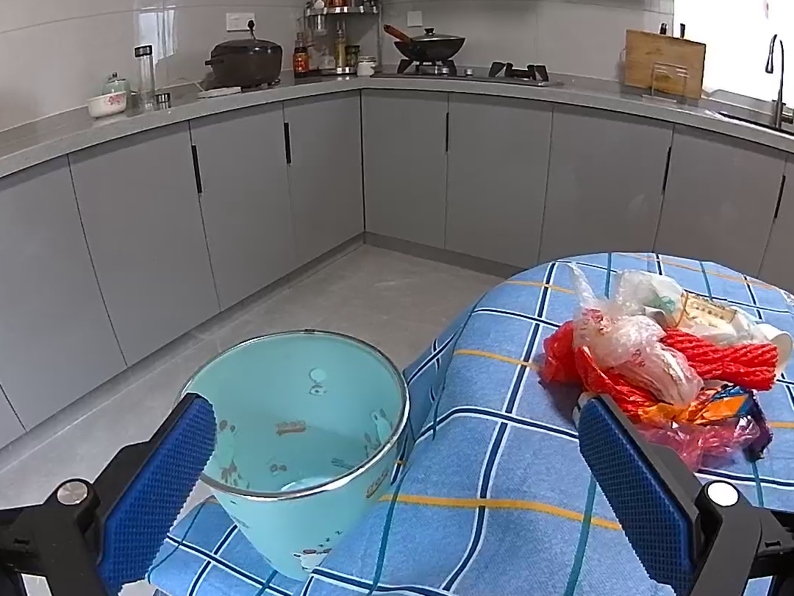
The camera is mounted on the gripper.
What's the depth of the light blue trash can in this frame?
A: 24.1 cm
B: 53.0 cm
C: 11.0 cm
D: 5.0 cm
B

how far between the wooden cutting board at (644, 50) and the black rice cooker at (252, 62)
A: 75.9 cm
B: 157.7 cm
B

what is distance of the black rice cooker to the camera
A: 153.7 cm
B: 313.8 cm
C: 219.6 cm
A

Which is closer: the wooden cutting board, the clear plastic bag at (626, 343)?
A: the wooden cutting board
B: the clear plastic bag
B

